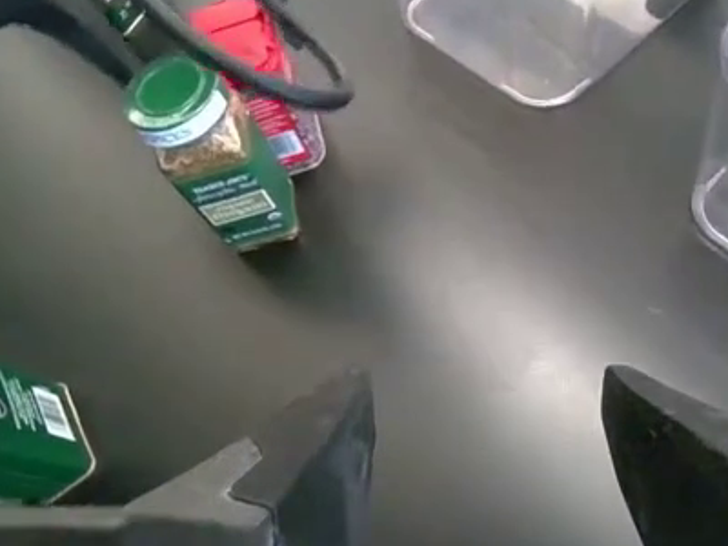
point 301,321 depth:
0.337 meters
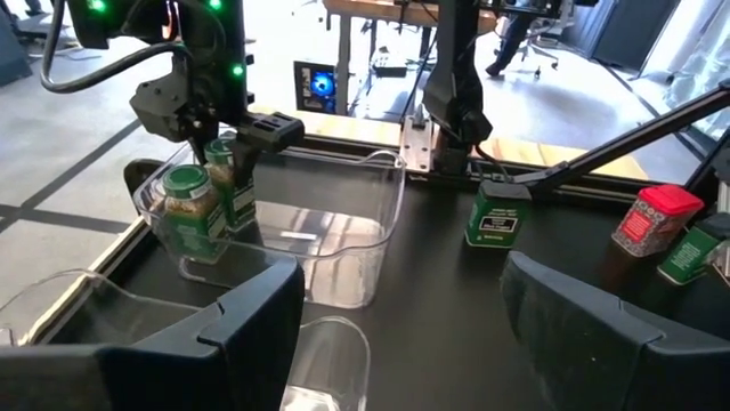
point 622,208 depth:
0.558 meters
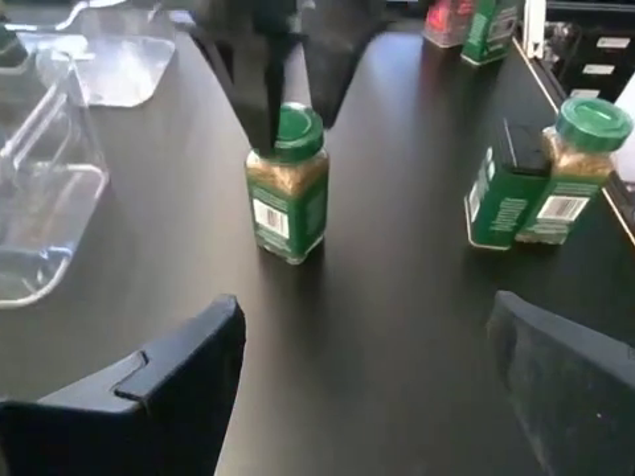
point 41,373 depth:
0.266 meters
